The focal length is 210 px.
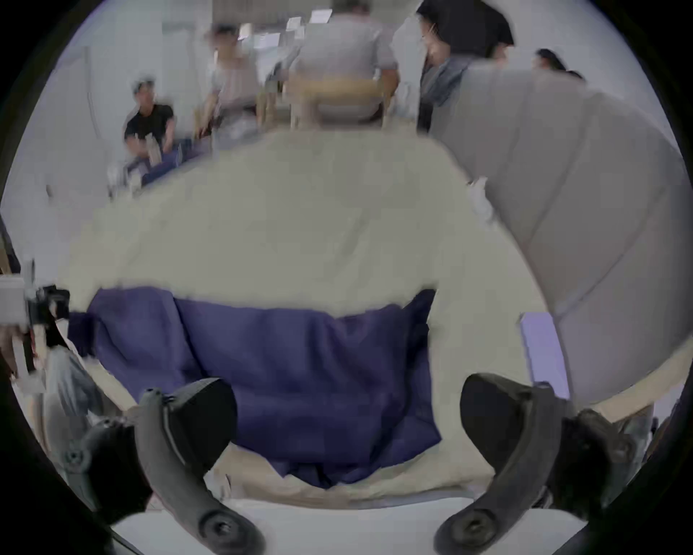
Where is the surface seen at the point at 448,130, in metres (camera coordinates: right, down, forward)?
(0.359, -0.519, 0.540)

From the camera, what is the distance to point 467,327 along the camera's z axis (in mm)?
253

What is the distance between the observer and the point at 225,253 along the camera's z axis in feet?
1.079

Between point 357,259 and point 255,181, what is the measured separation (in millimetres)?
387

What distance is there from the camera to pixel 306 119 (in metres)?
0.808

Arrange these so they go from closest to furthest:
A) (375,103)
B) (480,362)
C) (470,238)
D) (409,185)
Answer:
(480,362) < (470,238) < (409,185) < (375,103)

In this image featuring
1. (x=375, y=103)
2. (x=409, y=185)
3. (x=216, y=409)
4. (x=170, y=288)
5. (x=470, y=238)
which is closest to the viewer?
(x=216, y=409)

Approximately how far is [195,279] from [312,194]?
298 mm

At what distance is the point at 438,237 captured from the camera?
360 mm

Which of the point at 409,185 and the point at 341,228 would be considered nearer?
the point at 341,228

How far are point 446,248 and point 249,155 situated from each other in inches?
28.87

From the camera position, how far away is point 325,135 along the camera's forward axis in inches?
29.66

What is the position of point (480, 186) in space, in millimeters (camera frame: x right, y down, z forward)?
(334, -229, 410)

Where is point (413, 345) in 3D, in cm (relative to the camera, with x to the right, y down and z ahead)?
(8.4, 8.4, 24.2)

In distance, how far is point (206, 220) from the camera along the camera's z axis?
1.273ft

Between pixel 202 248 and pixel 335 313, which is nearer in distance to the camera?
pixel 335 313

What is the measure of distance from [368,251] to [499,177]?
0.367m

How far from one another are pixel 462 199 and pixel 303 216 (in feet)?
1.314

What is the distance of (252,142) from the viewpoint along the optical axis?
2.371 feet

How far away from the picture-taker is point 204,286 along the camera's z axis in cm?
28.8

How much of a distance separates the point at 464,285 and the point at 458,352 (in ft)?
0.371

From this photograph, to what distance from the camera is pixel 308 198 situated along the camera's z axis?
0.425 m

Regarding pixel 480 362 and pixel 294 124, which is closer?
pixel 480 362
